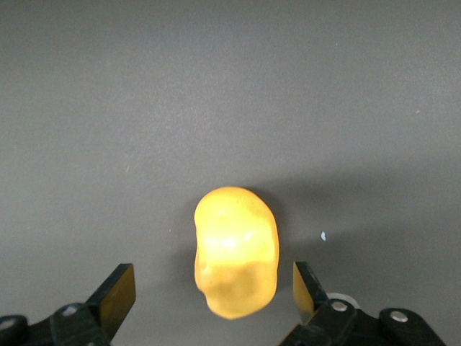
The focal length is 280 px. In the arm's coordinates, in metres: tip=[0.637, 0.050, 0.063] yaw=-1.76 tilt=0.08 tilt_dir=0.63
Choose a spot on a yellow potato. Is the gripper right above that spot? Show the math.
Yellow potato: at (238, 238)
Spot straight below the gripper: (219, 268)
Error right in the image ≈ 0.013 m
Error up in the image ≈ 0.020 m
Image right, in the arm's axes = (cos(yaw), sin(yaw)) = (cos(-1.76), sin(-1.76)) = (-0.188, -0.982)
Image up, in the arm's axes = (-sin(yaw), cos(yaw)) = (0.982, -0.188)
Move = error right × image right + error up × image up = 0.013 × (-0.188, -0.982) + 0.020 × (0.982, -0.188) = (0.017, -0.017) m
Goal = tip + move = (0.637, 0.050) + (0.017, -0.017) = (0.654, 0.033) m
Length of the move = √(0.017² + (-0.017)²) = 0.024 m
Lined up (within 0.02 m)? 0.024 ≥ 0.02, so no
